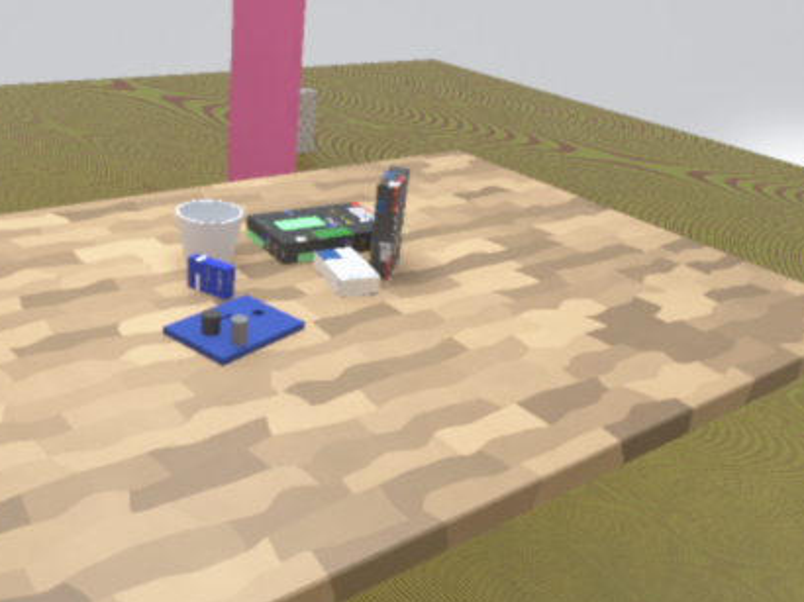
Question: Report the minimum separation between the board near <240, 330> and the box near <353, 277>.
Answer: 8.3 cm

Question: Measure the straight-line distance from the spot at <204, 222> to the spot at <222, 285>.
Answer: 8.4 cm

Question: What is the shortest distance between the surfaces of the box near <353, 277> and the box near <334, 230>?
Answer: 1.9 cm

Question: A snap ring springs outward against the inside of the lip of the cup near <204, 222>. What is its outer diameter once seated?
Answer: 7.1 cm

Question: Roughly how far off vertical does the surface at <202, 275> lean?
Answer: 1°

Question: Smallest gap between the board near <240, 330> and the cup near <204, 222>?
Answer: 8.6 cm

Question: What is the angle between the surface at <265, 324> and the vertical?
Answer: 88°

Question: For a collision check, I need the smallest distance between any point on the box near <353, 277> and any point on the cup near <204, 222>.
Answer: 8.9 cm

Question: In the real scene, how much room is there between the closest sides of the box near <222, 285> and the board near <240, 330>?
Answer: 1.4 cm

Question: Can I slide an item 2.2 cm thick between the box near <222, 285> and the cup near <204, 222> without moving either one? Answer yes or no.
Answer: Yes

